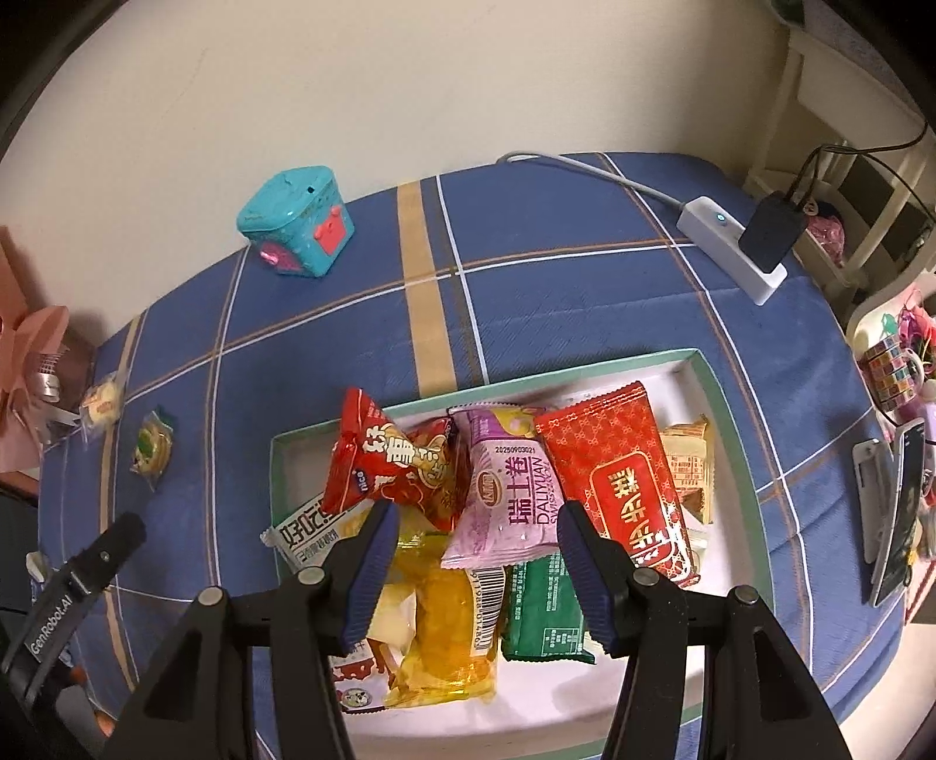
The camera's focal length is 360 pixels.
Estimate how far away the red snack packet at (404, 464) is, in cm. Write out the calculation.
True size ~ 6.5 cm
Edges: (333, 449), (455, 475)
Size in pixels = sqrt((455 - 333)**2 + (475 - 449)**2) = 125 px
Distance from the camera = focal length * true size / size in pixels = 360 * 6.5 / 125 = 18.7 cm
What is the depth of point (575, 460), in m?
0.168
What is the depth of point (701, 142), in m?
0.305
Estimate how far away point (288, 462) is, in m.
0.224
